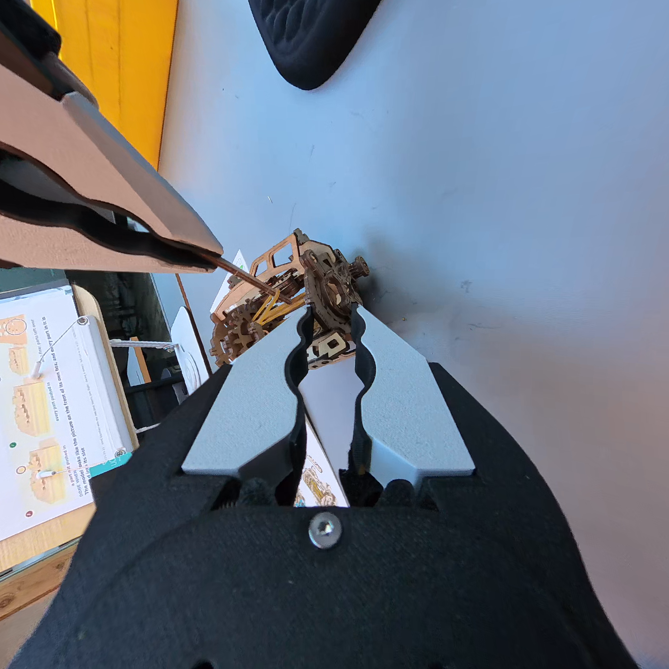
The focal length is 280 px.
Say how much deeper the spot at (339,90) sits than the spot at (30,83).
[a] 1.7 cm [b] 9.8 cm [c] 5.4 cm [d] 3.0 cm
b
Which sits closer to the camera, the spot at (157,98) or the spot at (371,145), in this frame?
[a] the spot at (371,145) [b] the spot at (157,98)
a
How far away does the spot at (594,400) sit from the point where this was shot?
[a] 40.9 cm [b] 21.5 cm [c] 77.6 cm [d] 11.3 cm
d
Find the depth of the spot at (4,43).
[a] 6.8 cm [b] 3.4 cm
a
